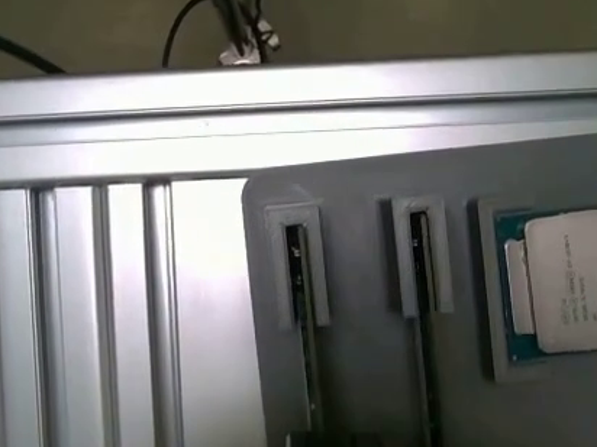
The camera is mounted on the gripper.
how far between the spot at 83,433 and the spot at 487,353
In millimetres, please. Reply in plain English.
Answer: Straight line: 140 millimeters.
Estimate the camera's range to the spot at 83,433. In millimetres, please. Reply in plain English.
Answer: Depth: 194 millimeters.
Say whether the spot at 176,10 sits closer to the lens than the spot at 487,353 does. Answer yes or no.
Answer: no
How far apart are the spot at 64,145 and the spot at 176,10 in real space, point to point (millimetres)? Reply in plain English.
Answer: Roughly 937 millimeters.
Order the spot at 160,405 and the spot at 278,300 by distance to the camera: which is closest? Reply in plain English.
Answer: Looks like the spot at 278,300.
